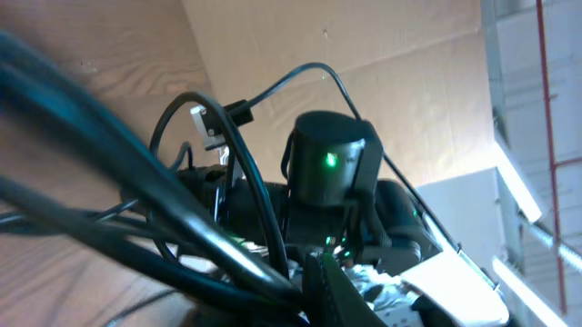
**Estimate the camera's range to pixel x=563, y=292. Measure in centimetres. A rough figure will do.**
About 324 centimetres from the camera.

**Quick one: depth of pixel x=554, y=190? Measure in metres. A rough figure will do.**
2.94 metres, roughly.

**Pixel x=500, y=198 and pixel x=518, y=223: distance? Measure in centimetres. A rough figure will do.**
Best guess: 33 centimetres.

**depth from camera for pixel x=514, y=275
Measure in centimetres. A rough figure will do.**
342 centimetres, roughly.

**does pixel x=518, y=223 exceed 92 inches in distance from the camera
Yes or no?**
Yes

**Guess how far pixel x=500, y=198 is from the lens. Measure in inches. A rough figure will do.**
Looks like 136 inches.

